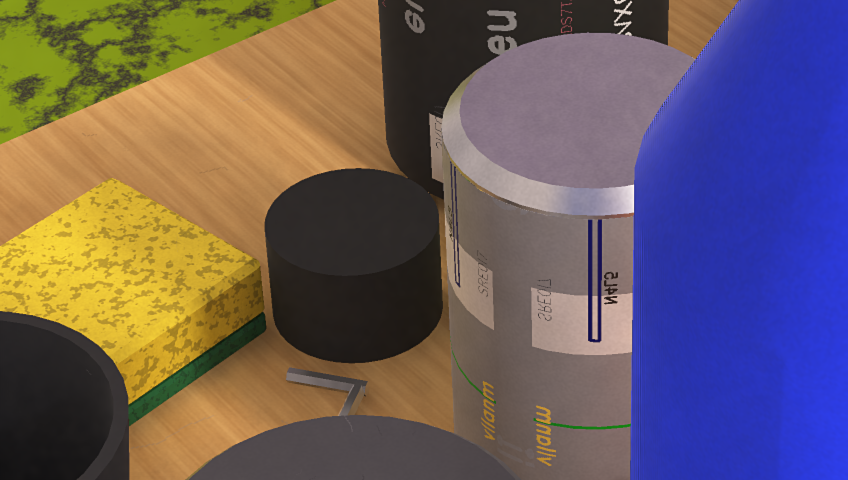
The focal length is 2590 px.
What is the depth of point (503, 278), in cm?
55.5
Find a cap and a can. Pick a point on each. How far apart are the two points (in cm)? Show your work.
Cap: at (354, 265), depth ≈ 66.6 cm
Can: at (548, 248), depth ≈ 54.3 cm
Offset in the image plane ≈ 4.4 cm
Depth offset = 66.6 - 54.3 = 12.3 cm
Distance = √(offset in the image plane² + depth offset²) = √(4.4² + 12.3²) = 13.1 cm
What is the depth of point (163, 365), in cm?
66.5
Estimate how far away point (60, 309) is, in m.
0.67
